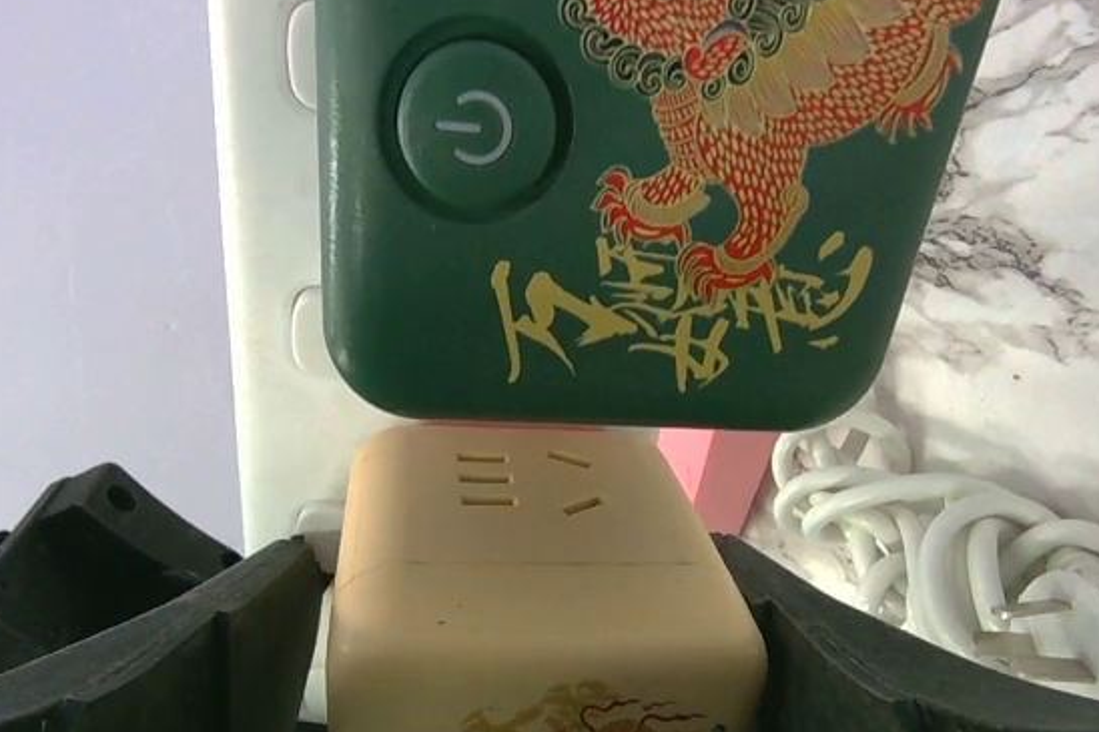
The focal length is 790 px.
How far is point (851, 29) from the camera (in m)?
0.08
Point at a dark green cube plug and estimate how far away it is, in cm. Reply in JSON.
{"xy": [634, 169], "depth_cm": 8.2}
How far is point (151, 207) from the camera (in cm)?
50.6
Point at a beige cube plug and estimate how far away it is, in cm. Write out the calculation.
Pixel: (544, 690)
Opposite edges: (329, 670), (765, 670)
Apparent size = 765 - 329 = 436 px
Actual size ~ 5.3 cm
Distance from the camera = focal length * actual size / apparent size = 790 * 5.3 / 436 = 9.6 cm
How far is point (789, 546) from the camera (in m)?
0.35
